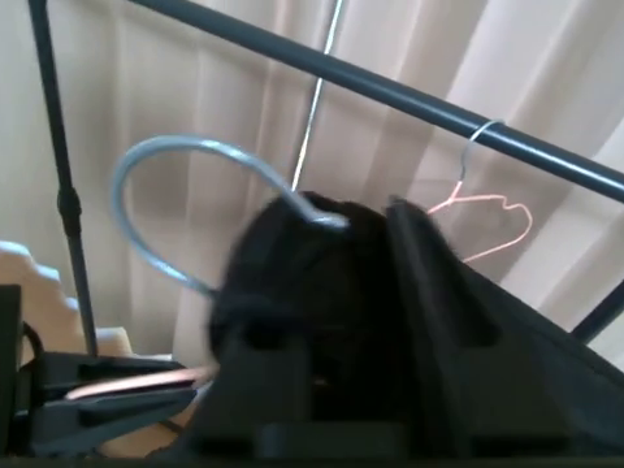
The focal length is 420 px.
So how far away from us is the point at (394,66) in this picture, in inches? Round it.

24 inches

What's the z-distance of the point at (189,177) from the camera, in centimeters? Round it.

89 centimeters

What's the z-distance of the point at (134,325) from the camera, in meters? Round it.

1.37 meters

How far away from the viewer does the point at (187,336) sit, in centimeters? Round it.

121 centimeters

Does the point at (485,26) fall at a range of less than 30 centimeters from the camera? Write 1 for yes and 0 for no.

0

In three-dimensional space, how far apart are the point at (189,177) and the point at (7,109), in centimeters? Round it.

56 centimeters

